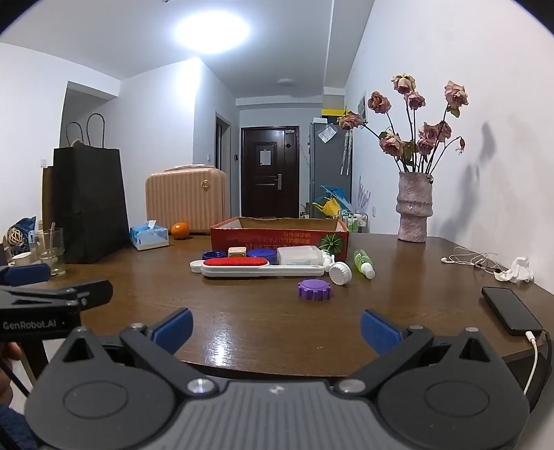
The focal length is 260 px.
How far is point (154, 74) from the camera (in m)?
2.702
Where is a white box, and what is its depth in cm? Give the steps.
Pixel: (300, 255)
Edge pixels: (277, 255), (322, 255)
Span in the image = 322 - 277 = 45 px
Physical span ≈ 9.1 cm
Depth = focal length × physical span / span in the image = 260 × 9.1 / 45 = 52.6 cm
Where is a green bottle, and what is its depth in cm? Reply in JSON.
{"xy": [364, 263], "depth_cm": 49.0}
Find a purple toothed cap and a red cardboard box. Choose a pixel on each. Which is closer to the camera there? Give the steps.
Purple toothed cap: at (314, 289), depth ≈ 39.2 cm
Red cardboard box: at (277, 239), depth ≈ 60.2 cm
Depths: 39.2 < 60.2
Closer to the camera: purple toothed cap
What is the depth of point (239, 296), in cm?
40.5
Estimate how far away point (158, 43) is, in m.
2.104
